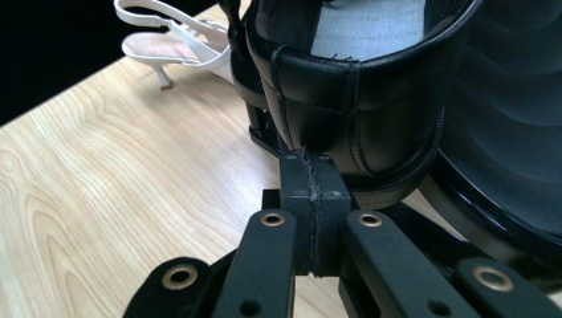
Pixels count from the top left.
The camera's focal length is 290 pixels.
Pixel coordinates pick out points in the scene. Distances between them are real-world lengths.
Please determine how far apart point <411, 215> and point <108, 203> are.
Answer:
28.6 cm.
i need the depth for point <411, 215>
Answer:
23.4 cm.
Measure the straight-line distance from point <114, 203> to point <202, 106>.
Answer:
14.7 cm.
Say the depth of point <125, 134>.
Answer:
34.4 cm.
